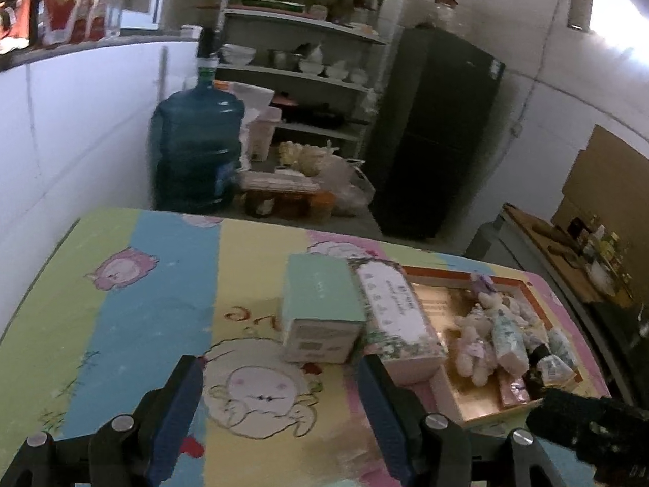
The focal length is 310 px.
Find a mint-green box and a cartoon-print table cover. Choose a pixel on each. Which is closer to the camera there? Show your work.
Mint-green box: pixel (323, 313), depth ≈ 26.3 cm
Cartoon-print table cover: pixel (136, 289), depth ≈ 33.0 cm
Compare the depths: 26.3 < 33.0
Answer: mint-green box
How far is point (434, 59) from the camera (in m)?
1.28
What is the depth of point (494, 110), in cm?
155.4
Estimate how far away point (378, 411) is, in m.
0.09
